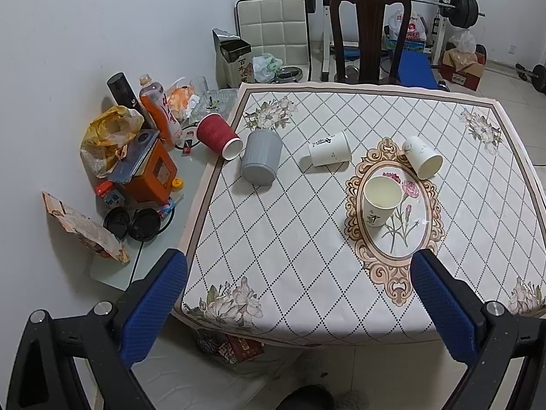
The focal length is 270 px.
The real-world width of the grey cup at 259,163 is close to 3.1 inches.
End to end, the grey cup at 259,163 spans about 5.0 inches.
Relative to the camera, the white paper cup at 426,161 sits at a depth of 21.3 inches.
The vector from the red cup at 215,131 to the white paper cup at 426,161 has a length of 19.5 inches.
